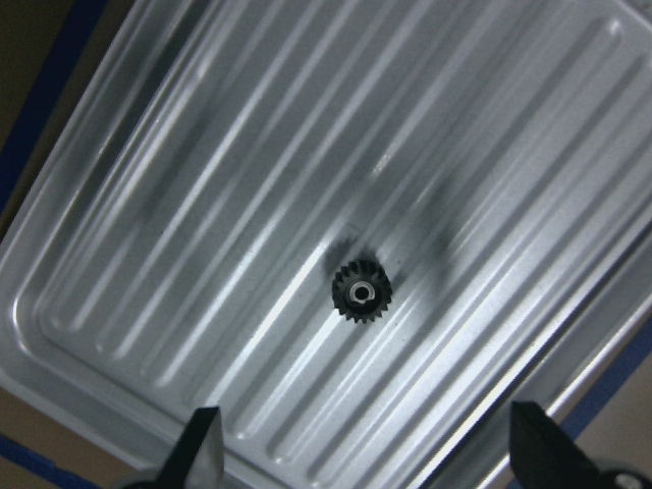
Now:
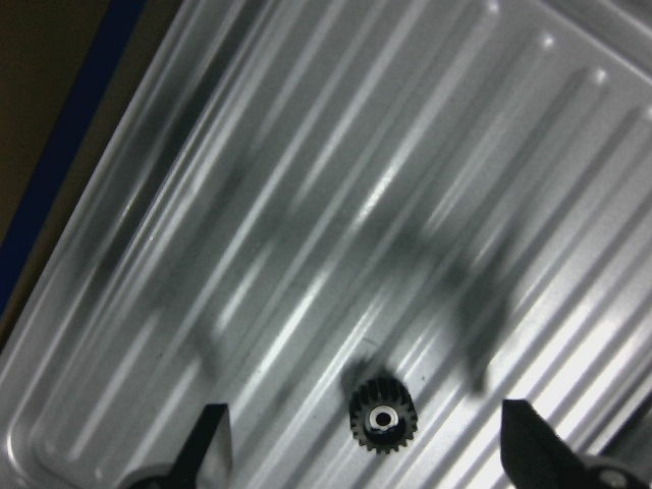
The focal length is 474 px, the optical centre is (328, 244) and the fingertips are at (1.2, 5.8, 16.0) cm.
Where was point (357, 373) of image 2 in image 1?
[340, 254]
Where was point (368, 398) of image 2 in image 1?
[350, 273]
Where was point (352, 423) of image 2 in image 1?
[335, 295]
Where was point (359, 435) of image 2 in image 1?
[340, 306]
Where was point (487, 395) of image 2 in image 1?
[450, 284]
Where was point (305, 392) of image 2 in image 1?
[292, 272]
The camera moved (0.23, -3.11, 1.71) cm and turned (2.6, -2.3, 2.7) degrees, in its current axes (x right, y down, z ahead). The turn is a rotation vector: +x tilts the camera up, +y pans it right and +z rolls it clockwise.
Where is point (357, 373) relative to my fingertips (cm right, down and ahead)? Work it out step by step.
Match in image 1: (340, 254)
Lens distortion: small
Corrected for the turn = (340, 254) rotated by (-2.6, 2.3, -2.7) degrees = (360, 275)
Parallax in y = 275 - 373 = -98 px
Pixels from centre = 275 - 244 = 31 px
Depth = (focal length * move down - pixels from centre * move ahead) / parallax = (474 * (-3.11) - 31 * 1.71) / (-98) = (-1474.14 - 53.01) / (-98) = -1527.15 / (-98) = 15.6 cm
Right of the camera = (x - centre x) * depth / focal length = (357 - 328) * 15.6 / 474 = 1.0 cm
Down from the camera = (y - centre y) * depth / focal length = (373 - 244) * 15.6 / 474 = 4.2 cm
From the fingertips = (right, down, depth) - fingertips = (1.0, 4.2, 15.6) - (1.2, 5.8, 16.0) = (-0.2, -1.6, -0.4) cm
Between the fingers? maybe
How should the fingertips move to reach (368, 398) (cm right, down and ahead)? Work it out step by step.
Match in image 1: (350, 273)
Lens distortion: small
Corrected for the turn = (350, 273) rotated by (-2.6, 2.3, -2.7) degrees = (371, 293)
Parallax in y = 293 - 398 = -105 px
Pixels from centre = 293 - 244 = 49 px
Depth = (focal length * move down - pixels from centre * move ahead) / parallax = (474 * (-3.11) - 49 * 1.71) / (-105) = (-1474.14 - 83.79) / (-105) = -1557.93 / (-105) = 14.8 cm
Right of the camera = (x - centre x) * depth / focal length = (368 - 328) * 14.8 / 474 = 1.2 cm
Down from the camera = (y - centre y) * depth / focal length = (398 - 244) * 14.8 / 474 = 4.8 cm
From the fingertips = (right, down, depth) - fingertips = (1.2, 4.8, 14.8) - (1.2, 5.8, 16.0) = (0.0, -1.0, -1.2) cm
Between the fingers? maybe
